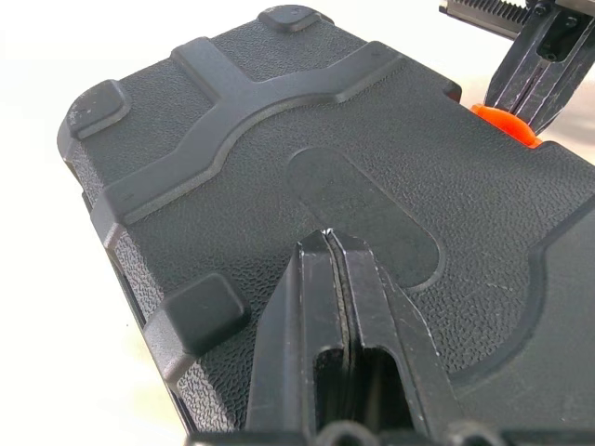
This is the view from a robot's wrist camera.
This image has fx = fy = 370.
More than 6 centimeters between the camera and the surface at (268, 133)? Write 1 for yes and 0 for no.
1
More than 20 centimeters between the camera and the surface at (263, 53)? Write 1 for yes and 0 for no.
0
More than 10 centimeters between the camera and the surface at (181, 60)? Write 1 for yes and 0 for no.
1
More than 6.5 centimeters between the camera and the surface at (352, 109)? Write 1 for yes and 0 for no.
1
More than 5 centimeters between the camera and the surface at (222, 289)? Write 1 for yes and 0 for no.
1
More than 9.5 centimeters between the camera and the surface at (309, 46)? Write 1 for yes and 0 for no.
1
